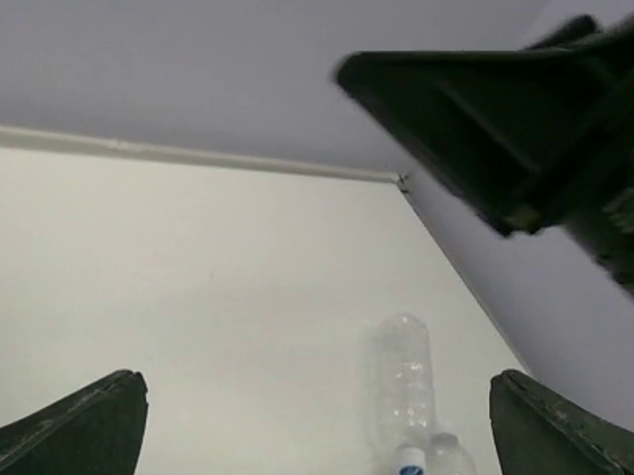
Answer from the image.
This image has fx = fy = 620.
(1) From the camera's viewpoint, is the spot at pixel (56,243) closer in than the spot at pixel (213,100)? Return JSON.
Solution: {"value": true}
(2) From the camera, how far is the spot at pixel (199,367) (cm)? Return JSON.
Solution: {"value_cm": 61.7}
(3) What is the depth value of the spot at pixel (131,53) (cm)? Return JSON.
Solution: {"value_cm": 74.8}
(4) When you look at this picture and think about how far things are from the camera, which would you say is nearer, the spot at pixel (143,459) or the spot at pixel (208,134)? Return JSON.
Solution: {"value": "spot at pixel (143,459)"}
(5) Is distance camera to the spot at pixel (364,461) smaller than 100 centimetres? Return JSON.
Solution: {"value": true}
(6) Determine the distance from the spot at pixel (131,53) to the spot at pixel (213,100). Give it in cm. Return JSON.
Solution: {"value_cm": 13.5}
